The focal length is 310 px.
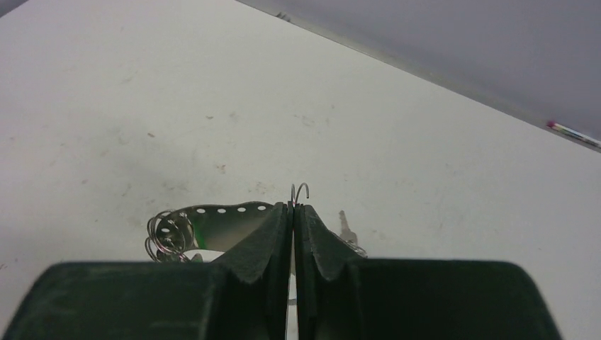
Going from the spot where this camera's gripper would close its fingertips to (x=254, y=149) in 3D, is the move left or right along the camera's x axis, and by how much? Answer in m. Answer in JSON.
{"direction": "left", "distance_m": 0.066}

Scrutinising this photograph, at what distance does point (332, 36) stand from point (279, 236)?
0.610 meters

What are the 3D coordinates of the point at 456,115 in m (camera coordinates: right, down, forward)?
(0.288, -0.099, 0.556)

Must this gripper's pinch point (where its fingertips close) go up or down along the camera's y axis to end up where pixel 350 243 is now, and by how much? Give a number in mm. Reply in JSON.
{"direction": "down", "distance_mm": 82}

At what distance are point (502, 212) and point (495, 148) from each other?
12.1 centimetres

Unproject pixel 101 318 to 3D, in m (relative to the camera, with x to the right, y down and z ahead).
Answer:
(-0.019, 0.014, 0.029)

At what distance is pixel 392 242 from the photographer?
0.429 meters

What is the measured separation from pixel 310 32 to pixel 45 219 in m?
0.541

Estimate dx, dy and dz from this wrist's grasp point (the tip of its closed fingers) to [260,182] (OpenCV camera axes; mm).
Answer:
(-53, 1, 303)

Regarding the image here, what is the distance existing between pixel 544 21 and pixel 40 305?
63.6 cm

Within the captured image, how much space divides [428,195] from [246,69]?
37.8 cm

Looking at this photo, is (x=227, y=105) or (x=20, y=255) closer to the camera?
(x=20, y=255)

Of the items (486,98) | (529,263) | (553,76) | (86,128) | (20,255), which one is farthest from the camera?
(486,98)

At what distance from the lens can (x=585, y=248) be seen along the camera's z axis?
45.5 cm

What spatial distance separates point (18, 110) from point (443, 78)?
2.422 feet

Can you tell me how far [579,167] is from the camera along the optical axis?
526 millimetres

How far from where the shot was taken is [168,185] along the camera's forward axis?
436mm

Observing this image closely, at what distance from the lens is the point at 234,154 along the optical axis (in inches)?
18.50

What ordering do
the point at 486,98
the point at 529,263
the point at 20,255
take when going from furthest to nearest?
the point at 486,98 → the point at 529,263 → the point at 20,255

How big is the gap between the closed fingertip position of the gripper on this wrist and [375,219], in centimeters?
31.9

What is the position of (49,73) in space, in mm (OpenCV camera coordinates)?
(-417, -161, 509)

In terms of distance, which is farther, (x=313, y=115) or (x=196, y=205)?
(x=313, y=115)

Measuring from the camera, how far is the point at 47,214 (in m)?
0.399

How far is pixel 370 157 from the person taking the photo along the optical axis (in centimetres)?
49.2

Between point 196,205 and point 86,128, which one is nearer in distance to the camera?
point 196,205

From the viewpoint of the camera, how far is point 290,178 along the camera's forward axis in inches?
18.11

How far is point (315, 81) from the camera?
0.559 meters
